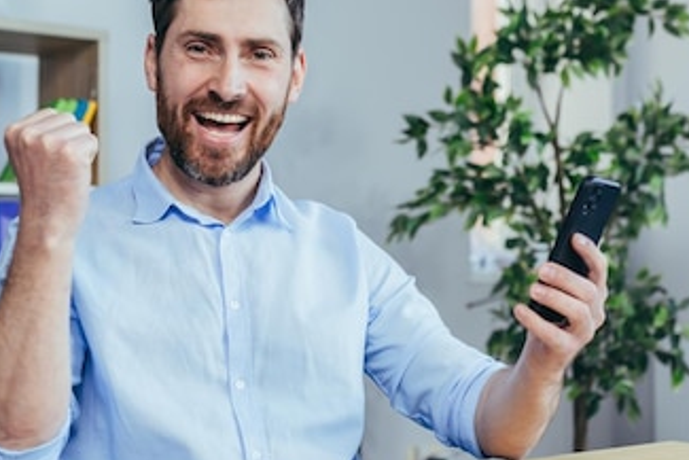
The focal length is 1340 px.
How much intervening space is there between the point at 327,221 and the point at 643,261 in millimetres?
2908

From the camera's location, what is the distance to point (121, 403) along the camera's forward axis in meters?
1.47

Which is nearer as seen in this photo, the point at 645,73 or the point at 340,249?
the point at 340,249

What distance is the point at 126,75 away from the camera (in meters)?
3.13

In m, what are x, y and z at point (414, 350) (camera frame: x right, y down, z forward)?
(0.09, 0.15, 1.65)

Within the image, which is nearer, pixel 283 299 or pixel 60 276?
pixel 60 276

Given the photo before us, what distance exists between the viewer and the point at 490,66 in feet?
10.9

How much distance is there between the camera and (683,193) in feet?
14.1

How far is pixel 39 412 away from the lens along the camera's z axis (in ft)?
4.13

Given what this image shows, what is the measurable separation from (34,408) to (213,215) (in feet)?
1.47

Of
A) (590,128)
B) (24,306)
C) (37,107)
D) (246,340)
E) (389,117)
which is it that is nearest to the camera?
(24,306)

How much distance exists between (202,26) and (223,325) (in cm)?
35

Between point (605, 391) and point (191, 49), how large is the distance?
2138mm

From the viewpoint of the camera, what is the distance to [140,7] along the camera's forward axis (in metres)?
3.16

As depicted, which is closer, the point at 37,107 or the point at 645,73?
the point at 37,107

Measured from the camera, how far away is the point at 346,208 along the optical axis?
11.6ft

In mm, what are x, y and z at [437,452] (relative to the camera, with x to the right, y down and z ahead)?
(258, 615, 3707)

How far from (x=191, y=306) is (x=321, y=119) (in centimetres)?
196

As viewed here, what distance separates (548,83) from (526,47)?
46.1 inches

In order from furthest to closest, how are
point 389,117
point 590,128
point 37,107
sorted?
point 590,128 → point 389,117 → point 37,107

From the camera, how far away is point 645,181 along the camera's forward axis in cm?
329

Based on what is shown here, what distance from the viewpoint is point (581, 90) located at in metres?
4.47

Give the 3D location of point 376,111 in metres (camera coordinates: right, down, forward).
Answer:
(0.09, -0.32, 3.60)
